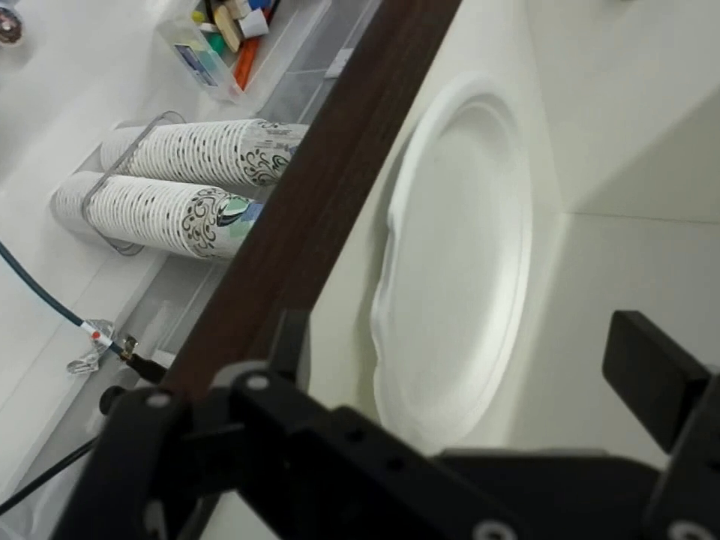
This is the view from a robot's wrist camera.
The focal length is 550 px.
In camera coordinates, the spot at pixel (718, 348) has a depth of 469 mm.
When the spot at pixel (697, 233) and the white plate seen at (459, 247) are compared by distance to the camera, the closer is the white plate seen at (459, 247).
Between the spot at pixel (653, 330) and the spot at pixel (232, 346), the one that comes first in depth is the spot at pixel (653, 330).
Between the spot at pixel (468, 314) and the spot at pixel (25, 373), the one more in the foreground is the spot at pixel (468, 314).
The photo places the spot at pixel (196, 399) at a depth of 226 mm.
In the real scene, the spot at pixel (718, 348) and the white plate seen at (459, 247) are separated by 283 mm, point to point.
